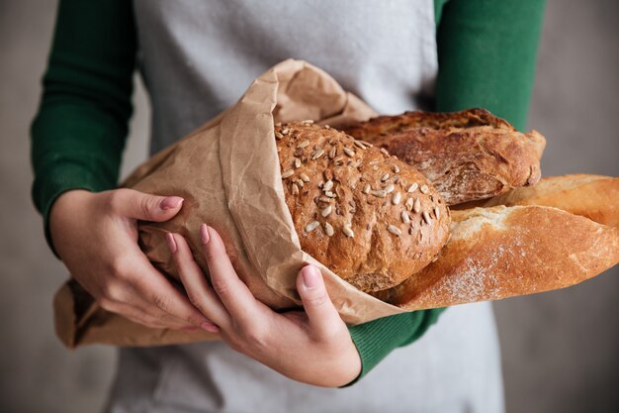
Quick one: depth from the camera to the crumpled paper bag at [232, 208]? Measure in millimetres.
692
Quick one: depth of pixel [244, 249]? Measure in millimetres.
705
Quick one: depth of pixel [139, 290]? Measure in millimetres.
771
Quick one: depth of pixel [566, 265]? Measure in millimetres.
684
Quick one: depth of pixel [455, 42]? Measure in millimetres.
870
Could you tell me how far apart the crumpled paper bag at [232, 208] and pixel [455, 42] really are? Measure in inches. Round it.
12
